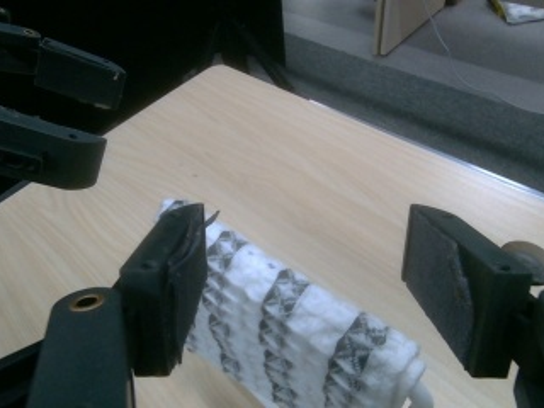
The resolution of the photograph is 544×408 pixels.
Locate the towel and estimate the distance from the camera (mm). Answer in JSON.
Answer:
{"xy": [284, 332], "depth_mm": 152}

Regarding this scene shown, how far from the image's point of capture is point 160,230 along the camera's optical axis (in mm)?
86

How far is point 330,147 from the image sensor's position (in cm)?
48.3

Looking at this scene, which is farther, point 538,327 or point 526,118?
point 526,118

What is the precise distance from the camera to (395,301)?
0.344 metres

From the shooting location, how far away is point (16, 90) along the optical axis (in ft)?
3.519

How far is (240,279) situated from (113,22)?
125.9 centimetres

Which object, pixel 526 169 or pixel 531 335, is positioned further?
pixel 526 169

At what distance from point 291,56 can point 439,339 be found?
175.3 centimetres

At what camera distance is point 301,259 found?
385mm

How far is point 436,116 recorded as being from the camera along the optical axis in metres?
1.422

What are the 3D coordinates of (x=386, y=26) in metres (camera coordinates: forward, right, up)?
(1.623, 0.506, 0.784)

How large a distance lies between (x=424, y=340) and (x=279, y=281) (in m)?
0.225

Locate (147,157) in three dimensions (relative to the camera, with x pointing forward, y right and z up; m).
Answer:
(0.519, -0.176, 0.066)

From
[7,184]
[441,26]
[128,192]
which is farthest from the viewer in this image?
[441,26]

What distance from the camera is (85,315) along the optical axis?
6.4 centimetres

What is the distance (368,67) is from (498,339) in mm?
1784

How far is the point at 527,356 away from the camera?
0.212 feet
